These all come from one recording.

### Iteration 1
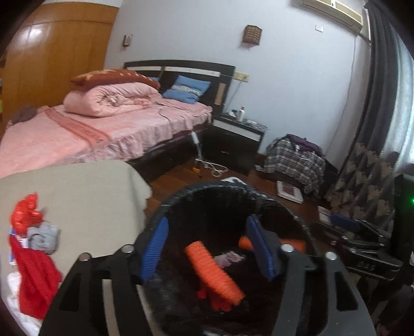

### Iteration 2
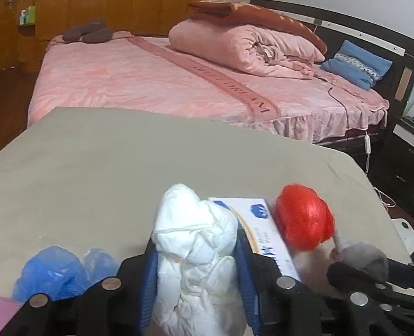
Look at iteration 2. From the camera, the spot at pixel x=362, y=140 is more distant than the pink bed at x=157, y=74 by 38.3 centimetres.
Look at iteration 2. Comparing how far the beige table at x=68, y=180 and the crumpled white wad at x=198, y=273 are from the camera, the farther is the beige table.
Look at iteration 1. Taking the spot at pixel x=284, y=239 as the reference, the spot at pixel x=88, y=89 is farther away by 37.3 centimetres.
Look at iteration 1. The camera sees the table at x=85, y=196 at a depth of 25.8 centimetres.
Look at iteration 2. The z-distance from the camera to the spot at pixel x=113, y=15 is 240.4 centimetres.
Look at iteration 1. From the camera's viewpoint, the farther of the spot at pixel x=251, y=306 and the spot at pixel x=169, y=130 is the spot at pixel x=169, y=130.
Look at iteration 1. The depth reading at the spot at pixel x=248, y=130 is 130.8 centimetres.
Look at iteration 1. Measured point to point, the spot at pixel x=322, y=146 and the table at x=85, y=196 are 190.7 centimetres apart.
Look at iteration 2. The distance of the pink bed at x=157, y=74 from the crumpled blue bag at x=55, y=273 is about 79.6 centimetres.
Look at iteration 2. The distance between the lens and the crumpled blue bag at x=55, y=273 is 12.3 centimetres.
